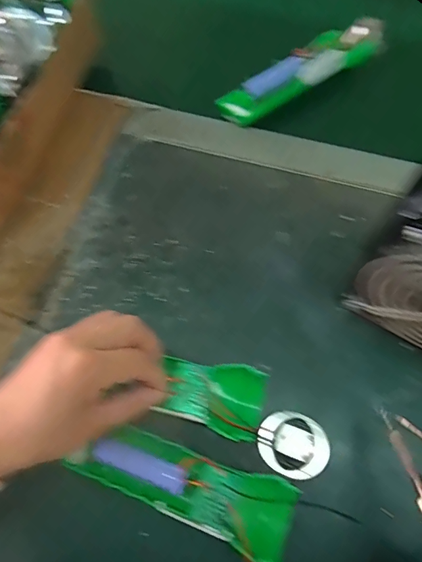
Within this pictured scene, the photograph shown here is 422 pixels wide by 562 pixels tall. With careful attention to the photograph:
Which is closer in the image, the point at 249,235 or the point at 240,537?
the point at 240,537

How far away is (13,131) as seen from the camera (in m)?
0.332

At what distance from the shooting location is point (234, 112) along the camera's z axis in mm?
408

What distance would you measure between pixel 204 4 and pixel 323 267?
55.4 centimetres

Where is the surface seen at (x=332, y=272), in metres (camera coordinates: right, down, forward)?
(0.103, -0.007, 0.359)

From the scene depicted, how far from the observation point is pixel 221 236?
14.65 inches

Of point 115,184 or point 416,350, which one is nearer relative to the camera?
point 416,350

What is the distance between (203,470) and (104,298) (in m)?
0.161

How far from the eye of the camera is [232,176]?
0.400 meters

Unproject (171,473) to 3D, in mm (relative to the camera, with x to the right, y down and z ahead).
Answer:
(-27, 131, 286)

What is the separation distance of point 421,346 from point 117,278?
0.254 metres

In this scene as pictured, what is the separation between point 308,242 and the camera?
14.51 inches

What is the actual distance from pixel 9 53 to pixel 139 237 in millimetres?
173

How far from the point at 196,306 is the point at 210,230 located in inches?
2.81

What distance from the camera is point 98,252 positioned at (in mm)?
377

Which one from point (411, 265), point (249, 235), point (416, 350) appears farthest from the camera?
point (249, 235)

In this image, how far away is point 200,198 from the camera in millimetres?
390

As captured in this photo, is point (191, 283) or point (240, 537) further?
point (191, 283)

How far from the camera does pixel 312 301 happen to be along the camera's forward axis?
0.353 m

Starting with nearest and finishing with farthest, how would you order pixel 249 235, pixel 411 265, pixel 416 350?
1. pixel 411 265
2. pixel 416 350
3. pixel 249 235

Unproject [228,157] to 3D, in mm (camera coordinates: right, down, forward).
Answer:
(17, -121, 412)

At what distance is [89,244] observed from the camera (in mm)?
380

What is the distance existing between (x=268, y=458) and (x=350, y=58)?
370 millimetres
